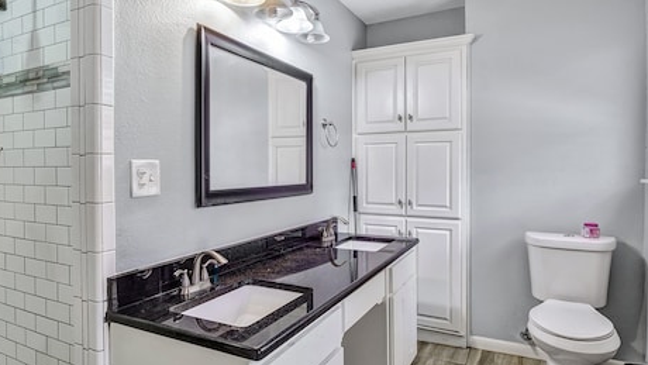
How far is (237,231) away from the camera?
1.94 metres

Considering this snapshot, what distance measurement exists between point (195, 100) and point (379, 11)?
2.12 m

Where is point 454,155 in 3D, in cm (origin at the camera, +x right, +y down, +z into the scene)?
(87, -18, 304)

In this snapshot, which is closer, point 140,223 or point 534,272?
point 140,223

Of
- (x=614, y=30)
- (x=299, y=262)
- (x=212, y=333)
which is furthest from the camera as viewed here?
(x=614, y=30)

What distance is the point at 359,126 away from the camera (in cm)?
328

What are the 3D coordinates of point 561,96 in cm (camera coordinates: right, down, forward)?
(146, -54, 285)

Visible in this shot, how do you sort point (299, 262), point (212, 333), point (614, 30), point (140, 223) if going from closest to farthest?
point (212, 333) → point (140, 223) → point (299, 262) → point (614, 30)

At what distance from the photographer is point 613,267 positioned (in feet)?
9.10

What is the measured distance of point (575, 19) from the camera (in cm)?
281

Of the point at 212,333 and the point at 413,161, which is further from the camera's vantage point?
the point at 413,161

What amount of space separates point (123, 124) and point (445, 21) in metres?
2.75

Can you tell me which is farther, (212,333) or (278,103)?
(278,103)

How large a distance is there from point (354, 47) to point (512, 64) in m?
1.09

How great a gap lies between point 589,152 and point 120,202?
2712mm

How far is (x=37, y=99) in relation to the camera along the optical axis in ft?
4.78

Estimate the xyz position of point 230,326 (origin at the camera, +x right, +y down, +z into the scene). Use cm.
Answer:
(-27, 41, 121)

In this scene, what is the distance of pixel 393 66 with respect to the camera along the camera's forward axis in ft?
10.4

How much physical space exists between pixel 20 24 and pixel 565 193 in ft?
10.0

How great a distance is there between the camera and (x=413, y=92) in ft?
10.2

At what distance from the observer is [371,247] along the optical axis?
257 centimetres

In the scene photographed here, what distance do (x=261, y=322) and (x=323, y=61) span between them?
197 cm

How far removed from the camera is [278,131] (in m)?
2.26
